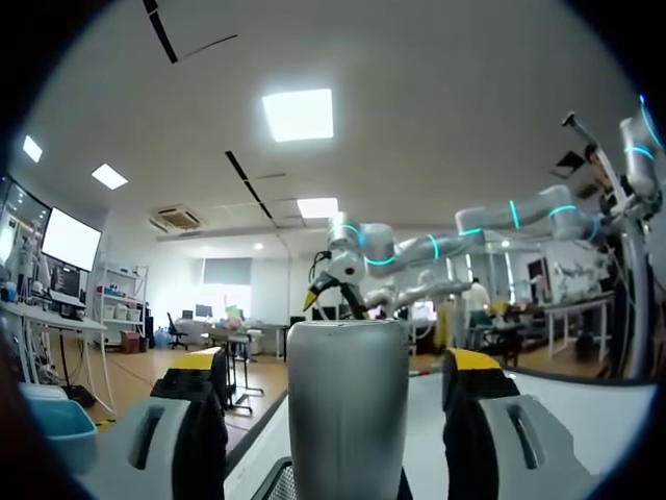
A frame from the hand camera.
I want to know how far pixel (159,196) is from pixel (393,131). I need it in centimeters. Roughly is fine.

Roughly 343 cm in a straight line.

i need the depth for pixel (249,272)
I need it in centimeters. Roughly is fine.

Maybe 479 cm.

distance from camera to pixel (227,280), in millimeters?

Approximately 4698 mm.

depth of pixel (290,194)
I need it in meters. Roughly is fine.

Close to 3.03 m.

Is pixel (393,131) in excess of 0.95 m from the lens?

Yes.

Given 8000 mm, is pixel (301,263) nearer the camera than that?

Yes.

